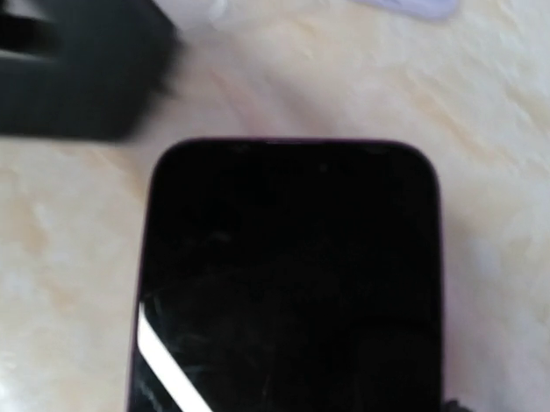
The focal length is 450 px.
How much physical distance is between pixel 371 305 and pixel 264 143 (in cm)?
4.6

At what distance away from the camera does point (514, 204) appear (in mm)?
187

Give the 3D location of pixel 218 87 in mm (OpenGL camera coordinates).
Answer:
(-28, 59, -216)

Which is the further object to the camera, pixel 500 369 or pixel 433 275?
pixel 500 369

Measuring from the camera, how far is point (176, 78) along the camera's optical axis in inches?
8.63

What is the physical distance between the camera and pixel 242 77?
220mm

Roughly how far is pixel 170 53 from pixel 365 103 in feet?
0.57

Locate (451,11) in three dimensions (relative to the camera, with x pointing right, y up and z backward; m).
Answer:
(0.110, 0.121, -0.255)

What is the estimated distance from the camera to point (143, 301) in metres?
0.10

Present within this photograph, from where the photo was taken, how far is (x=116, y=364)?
0.15 metres

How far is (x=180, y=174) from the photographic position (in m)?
0.11

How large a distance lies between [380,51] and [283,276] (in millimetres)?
178

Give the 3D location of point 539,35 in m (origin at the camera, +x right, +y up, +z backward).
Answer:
(0.169, 0.109, -0.252)

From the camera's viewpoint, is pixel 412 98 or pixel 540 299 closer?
pixel 540 299

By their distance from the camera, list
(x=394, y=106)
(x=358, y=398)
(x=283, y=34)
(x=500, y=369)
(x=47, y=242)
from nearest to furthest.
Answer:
(x=358, y=398)
(x=500, y=369)
(x=47, y=242)
(x=394, y=106)
(x=283, y=34)

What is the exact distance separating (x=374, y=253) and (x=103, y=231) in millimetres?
120

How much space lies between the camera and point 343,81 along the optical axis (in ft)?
0.73

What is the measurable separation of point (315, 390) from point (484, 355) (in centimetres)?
9.6

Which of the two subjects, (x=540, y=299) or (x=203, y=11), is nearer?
(x=540, y=299)

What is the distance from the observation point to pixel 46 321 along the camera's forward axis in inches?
6.10

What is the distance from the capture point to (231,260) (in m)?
0.10

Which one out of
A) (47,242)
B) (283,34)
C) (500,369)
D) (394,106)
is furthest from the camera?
(283,34)
